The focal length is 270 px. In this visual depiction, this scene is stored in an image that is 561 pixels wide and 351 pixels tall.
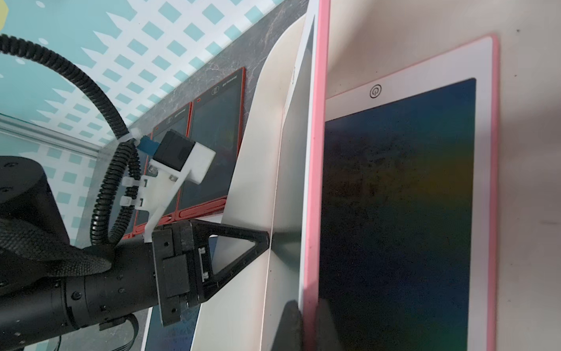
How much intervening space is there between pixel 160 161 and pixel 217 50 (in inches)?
16.57

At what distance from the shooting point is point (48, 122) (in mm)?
827

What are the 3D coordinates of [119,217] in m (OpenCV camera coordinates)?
(-0.130, 0.032, 0.235)

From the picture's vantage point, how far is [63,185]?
0.867m

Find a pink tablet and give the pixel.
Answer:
(400, 228)

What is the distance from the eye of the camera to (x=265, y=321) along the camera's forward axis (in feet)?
0.852

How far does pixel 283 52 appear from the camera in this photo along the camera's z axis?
0.859ft

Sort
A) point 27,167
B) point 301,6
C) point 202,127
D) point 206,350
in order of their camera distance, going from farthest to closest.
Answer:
point 202,127 > point 301,6 > point 206,350 > point 27,167

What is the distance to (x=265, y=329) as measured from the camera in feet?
0.833

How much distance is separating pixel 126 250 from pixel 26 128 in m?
0.844

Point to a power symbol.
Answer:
[375, 92]

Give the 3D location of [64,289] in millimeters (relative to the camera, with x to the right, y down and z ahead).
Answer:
(-152, 76, 210)

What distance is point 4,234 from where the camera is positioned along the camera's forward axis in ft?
0.591

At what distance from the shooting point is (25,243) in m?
0.188

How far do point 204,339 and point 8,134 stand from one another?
2.945 feet

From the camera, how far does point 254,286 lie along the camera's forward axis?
0.274 meters

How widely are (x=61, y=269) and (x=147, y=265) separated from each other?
0.051 m

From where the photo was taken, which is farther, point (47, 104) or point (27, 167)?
point (47, 104)

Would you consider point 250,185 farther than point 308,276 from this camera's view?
Yes
